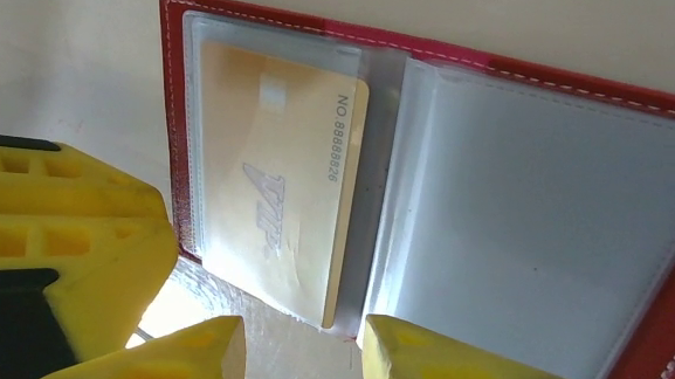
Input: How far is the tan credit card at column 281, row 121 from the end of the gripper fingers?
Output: Something like 5.8cm.
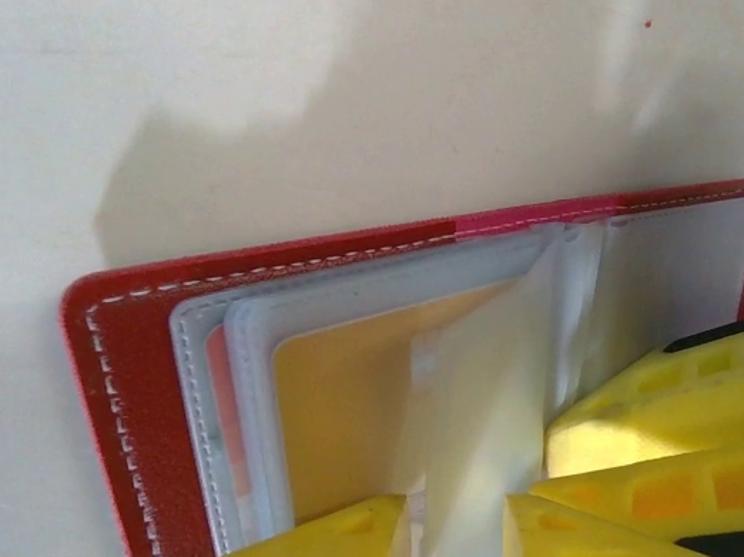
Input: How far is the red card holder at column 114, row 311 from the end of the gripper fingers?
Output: Something like 6.1cm.
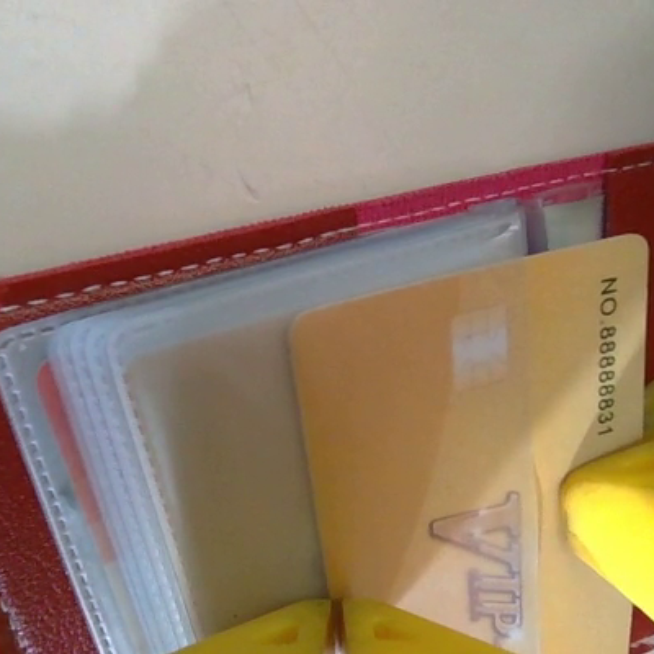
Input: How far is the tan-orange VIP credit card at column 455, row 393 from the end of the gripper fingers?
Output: Something like 3.9cm.
